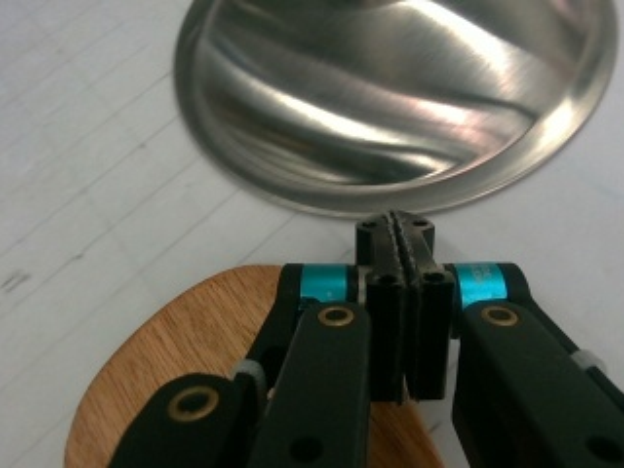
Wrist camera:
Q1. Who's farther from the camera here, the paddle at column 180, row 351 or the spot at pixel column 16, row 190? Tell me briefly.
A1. The spot at pixel column 16, row 190 sits farther back.

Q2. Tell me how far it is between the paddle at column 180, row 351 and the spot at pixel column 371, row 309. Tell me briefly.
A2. approx 5.2 cm

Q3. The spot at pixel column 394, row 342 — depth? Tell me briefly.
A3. It's 7.0 cm away.

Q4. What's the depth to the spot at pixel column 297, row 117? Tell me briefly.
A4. About 12.9 cm.

